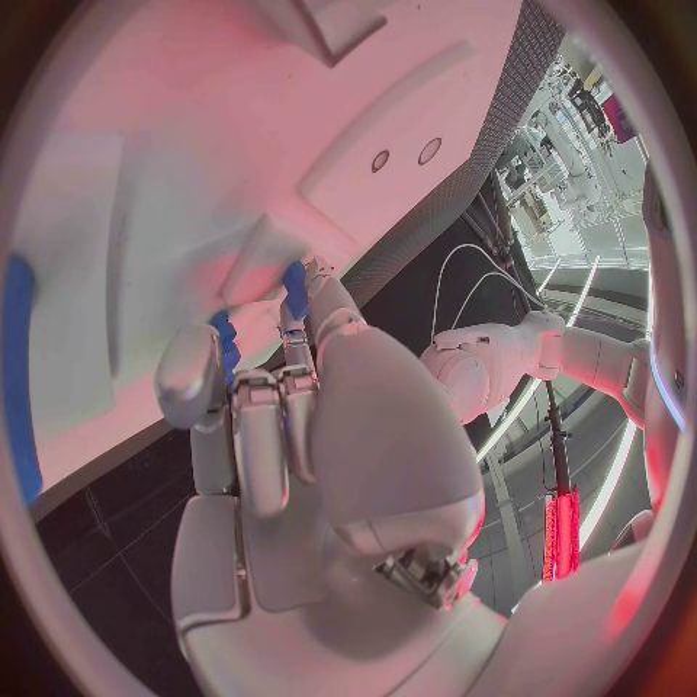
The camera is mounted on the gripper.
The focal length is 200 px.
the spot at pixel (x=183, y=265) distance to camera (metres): 0.07
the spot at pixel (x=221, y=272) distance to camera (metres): 0.09
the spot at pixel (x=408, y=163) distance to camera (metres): 0.11
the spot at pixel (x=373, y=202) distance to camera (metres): 0.13
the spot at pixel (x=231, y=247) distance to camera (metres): 0.08
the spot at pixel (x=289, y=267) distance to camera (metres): 0.12
